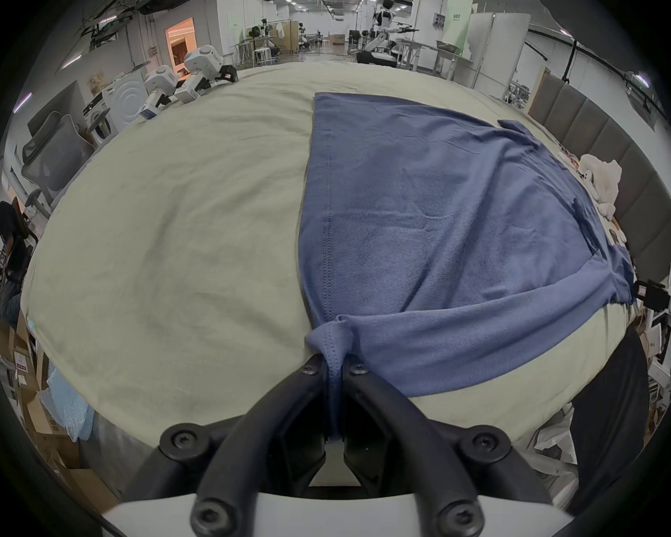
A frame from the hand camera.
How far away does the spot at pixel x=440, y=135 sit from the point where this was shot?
About 23.2 cm from the camera.
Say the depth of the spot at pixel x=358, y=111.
Estimated at 24.9 cm.
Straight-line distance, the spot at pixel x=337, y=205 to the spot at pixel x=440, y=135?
Close to 21.9 cm.
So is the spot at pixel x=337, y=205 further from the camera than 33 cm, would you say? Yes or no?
No.
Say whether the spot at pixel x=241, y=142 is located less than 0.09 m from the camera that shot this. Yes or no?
No.
